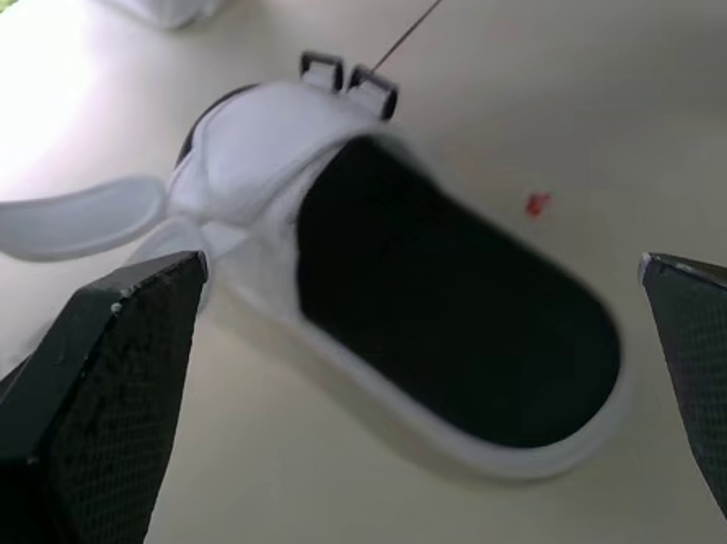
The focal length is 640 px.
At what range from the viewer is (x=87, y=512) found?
2.48 inches

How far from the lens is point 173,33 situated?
0.438m

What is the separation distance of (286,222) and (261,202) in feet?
0.038

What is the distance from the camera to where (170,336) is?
0.085 metres

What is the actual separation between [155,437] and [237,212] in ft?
0.559

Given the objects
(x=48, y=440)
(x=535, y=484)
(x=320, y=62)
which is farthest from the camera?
(x=320, y=62)

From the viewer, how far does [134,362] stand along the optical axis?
7.2 cm

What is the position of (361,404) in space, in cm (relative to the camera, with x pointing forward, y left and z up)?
(23.7, 0.1, -4.8)

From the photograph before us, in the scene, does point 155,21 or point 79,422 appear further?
point 155,21

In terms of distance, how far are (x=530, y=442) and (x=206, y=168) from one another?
0.156 metres

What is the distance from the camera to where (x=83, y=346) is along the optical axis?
66 millimetres

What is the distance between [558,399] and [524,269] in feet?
0.175

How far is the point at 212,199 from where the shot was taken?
0.806 feet

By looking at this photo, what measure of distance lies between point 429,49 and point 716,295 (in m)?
0.300

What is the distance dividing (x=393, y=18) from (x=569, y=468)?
280 mm

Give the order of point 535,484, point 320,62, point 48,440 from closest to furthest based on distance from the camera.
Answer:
point 48,440 → point 535,484 → point 320,62

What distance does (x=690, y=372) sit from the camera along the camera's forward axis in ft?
0.289

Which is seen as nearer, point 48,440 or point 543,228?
point 48,440

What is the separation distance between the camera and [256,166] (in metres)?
0.244

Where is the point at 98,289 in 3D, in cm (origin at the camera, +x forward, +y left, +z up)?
(7.6, 3.1, -0.2)

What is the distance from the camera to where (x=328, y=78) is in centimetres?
31.2

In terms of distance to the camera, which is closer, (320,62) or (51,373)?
(51,373)

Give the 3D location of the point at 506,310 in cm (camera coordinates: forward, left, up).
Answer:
(24.0, -5.3, -1.4)
